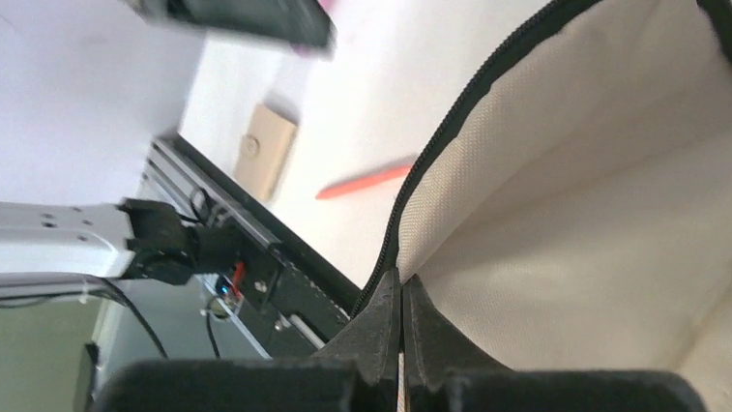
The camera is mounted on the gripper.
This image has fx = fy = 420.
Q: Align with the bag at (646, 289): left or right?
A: Right.
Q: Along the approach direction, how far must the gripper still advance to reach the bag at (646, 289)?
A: 4.3 centimeters.
